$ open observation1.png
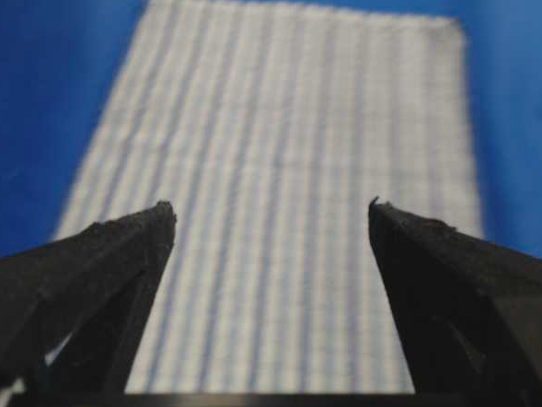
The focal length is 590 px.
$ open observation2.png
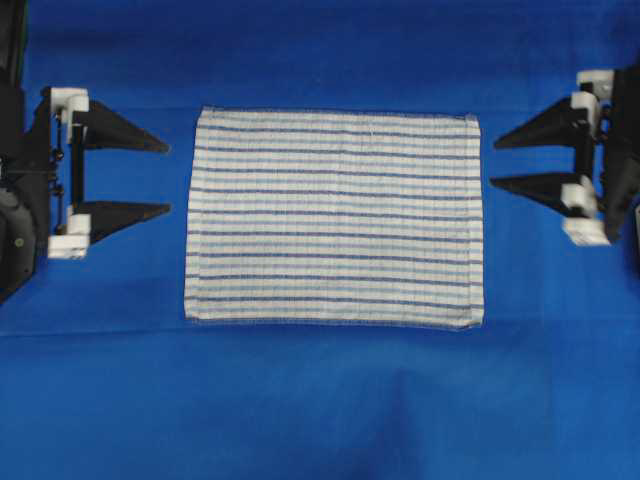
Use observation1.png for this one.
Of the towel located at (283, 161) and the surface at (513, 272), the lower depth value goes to the surface at (513, 272).
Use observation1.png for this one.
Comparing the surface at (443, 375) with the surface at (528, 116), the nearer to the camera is the surface at (443, 375).
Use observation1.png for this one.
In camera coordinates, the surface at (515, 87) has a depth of 434 millimetres.
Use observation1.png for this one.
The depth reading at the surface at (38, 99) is 419 millimetres.
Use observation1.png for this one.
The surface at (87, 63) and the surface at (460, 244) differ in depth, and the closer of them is the surface at (460, 244).
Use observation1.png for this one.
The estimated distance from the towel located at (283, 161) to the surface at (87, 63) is 178 millimetres.
